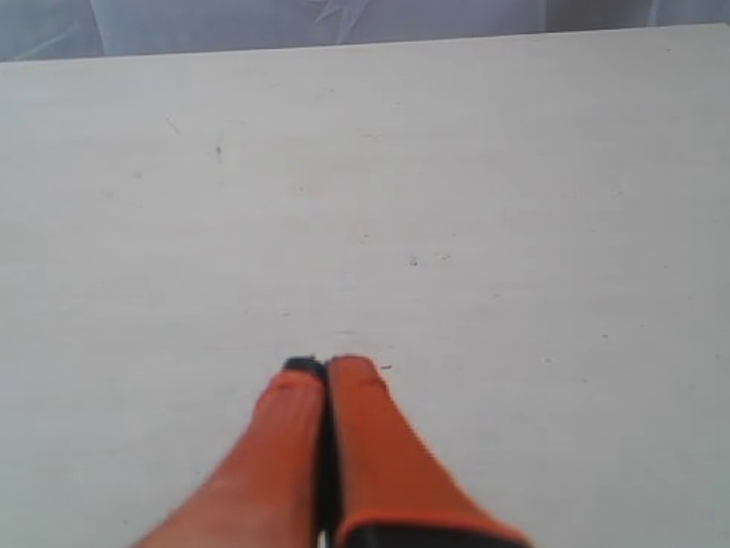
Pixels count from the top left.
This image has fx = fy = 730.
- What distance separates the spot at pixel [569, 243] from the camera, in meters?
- 0.419 m
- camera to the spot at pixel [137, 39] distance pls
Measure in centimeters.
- 70.9 cm
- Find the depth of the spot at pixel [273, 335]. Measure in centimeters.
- 37.1 cm
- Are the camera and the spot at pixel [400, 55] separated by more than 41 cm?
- yes
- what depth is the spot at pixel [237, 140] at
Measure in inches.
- 20.4 in
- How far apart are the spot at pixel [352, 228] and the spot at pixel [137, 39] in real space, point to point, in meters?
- 0.407 m
